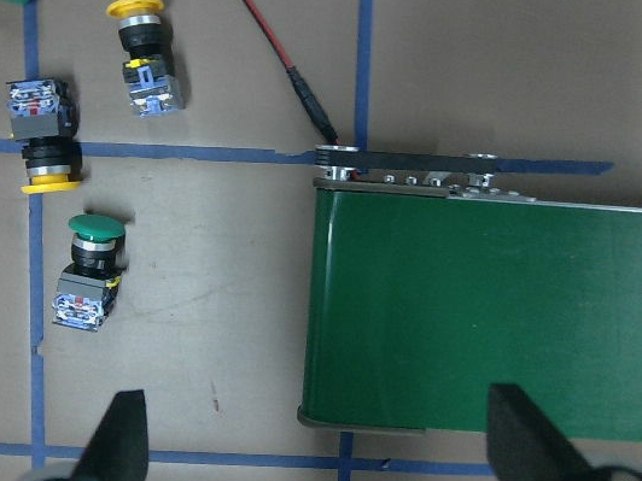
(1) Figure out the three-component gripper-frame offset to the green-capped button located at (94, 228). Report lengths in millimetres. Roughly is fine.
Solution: 135 millimeters left; 12 millimeters up; 229 millimeters forward
